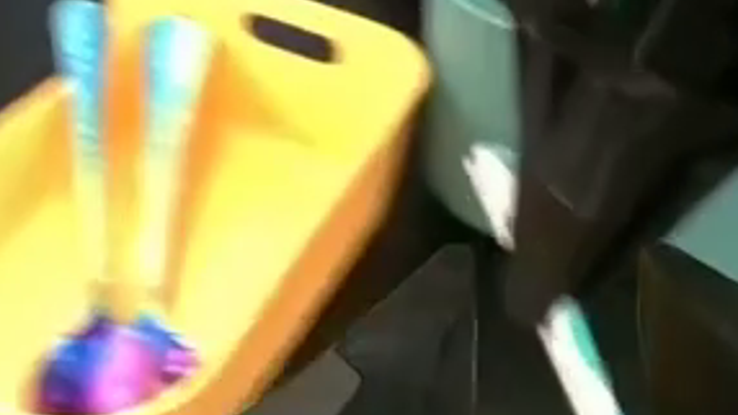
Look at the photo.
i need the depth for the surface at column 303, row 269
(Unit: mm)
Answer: 268 millimeters.
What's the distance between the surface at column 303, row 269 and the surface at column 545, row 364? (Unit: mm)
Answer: 109 millimeters.
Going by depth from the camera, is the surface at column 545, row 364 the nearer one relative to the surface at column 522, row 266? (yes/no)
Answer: No.
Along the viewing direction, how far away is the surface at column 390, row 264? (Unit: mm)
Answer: 351 millimeters.
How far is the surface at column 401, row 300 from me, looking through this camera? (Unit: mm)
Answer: 87 millimeters.
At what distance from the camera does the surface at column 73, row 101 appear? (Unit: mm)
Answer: 342 millimeters.
